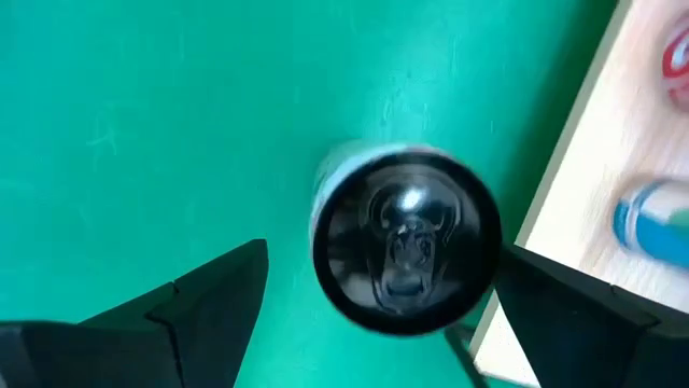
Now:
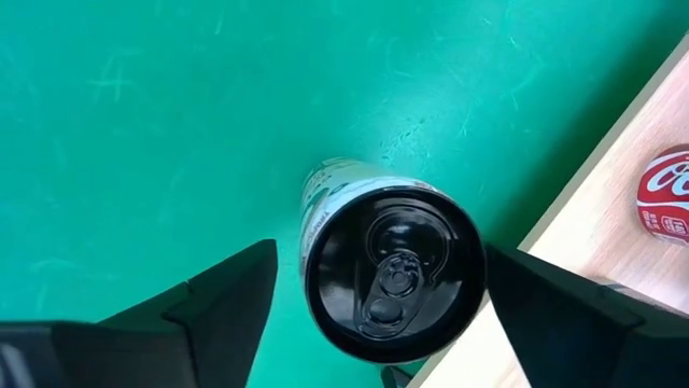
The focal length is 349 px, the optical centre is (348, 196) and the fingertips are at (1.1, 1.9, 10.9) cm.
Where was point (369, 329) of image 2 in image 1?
[391, 304]
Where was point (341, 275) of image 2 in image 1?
[351, 254]
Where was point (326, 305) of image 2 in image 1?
[343, 286]
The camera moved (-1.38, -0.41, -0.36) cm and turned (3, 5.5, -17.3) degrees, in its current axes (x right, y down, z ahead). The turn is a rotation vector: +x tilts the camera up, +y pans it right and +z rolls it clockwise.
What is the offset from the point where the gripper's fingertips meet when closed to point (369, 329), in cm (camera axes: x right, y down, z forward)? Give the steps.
In image 1: (391, 304)
Lens distortion: small
Corrected for the turn = (391, 304) rotated by (-3, -5.5, 17.3) degrees = (321, 327)
Parallax in x = 321 - 369 = -48 px
Pixels from centre = 321 - 348 = -27 px
Depth = (focal length * move right - pixels from centre * move ahead) / parallax = (349 * (-1.38) - (-27) * (-0.36)) / (-48) = (-481.62 - 9.72) / (-48) = -491.34 / (-48) = 10.2 cm
Right of the camera = (x - centre x) * depth / focal length = (369 - 348) * 10.2 / 349 = 0.6 cm
Down from the camera = (y - centre y) * depth / focal length = (329 - 196) * 10.2 / 349 = 3.9 cm
From the fingertips = (right, down, depth) - fingertips = (0.6, 3.9, 10.2) - (1.1, 1.9, 10.9) = (-0.5, 2.0, -0.7) cm
Is that point where the fingertips would close? maybe
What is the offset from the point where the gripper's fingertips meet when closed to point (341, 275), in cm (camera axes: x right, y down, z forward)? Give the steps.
In image 1: (351, 254)
Lens distortion: small
Corrected for the turn = (351, 254) rotated by (-3, -5.5, 17.3) degrees = (297, 266)
Parallax in x = 297 - 341 = -44 px
Pixels from centre = 297 - 348 = -51 px
Depth = (focal length * move right - pixels from centre * move ahead) / parallax = (349 * (-1.38) - (-51) * (-0.36)) / (-44) = (-481.62 - 18.36) / (-44) = -499.98 / (-44) = 11.4 cm
Right of the camera = (x - centre x) * depth / focal length = (341 - 348) * 11.4 / 349 = -0.2 cm
Down from the camera = (y - centre y) * depth / focal length = (275 - 196) * 11.4 / 349 = 2.6 cm
From the fingertips = (right, down, depth) - fingertips = (-0.2, 2.6, 11.4) - (1.1, 1.9, 10.9) = (-1.3, 0.7, 0.5) cm
Is that point where the fingertips would close? yes
